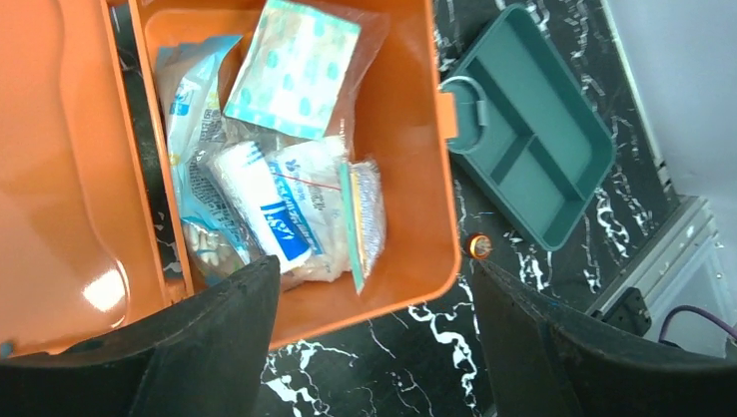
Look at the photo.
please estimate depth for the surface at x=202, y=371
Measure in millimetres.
roughly 85mm
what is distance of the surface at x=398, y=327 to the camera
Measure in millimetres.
roughly 400mm
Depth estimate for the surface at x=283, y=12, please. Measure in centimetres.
roughly 28.9cm
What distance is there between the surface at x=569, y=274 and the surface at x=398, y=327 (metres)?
roughly 0.233m
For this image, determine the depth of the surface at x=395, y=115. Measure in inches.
roughly 11.8in
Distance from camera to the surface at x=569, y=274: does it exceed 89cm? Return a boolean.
false
